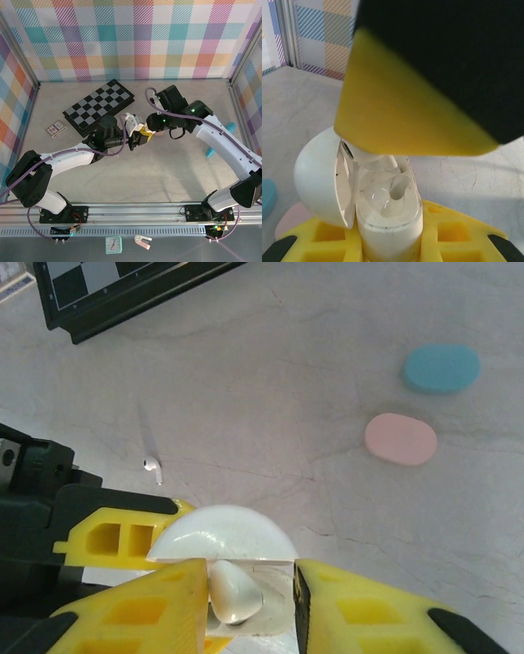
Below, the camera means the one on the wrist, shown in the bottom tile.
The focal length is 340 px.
Q: how about the black-and-white chessboard at (145,276), up or down from the gripper's centerline in the gripper cam?
A: Move up in the image.
Q: Sideways distance, fingertips to the pink case at (401,438)?
A: Looks like 13.4 centimetres to the right.
Q: vertical distance from gripper axis to the teal case at (441,369) (gripper frame)?
A: You need 0.6 centimetres up.
Q: how far ahead along the gripper direction is the black-and-white chessboard at (145,276)
A: Close to 33.0 centimetres.
Q: Left of the end effector or right of it, where's the teal case at (441,369)?
A: Right.
